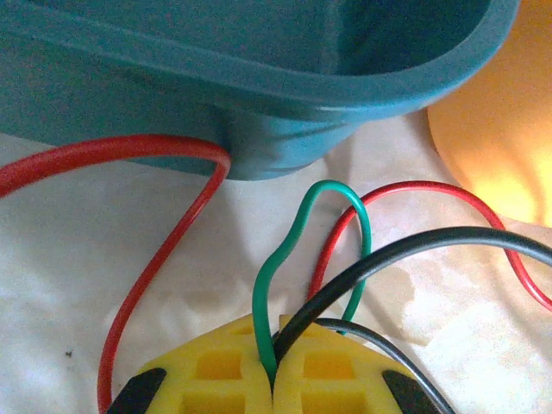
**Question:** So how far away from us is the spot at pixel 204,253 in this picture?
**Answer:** 4.1 inches

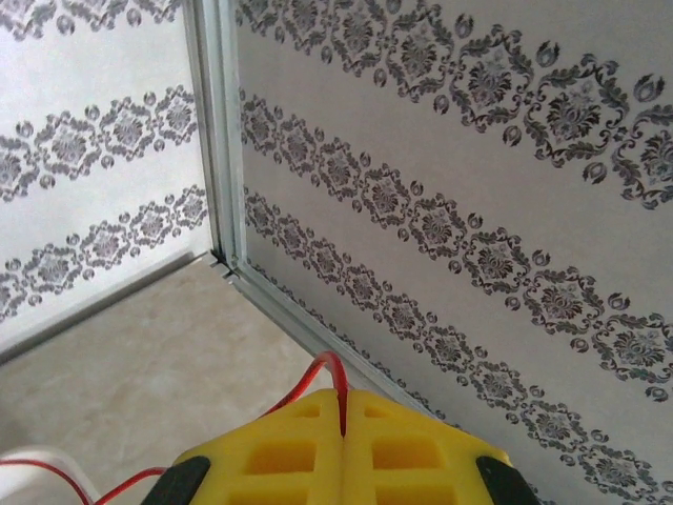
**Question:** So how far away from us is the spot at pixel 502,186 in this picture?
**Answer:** 12.3 inches

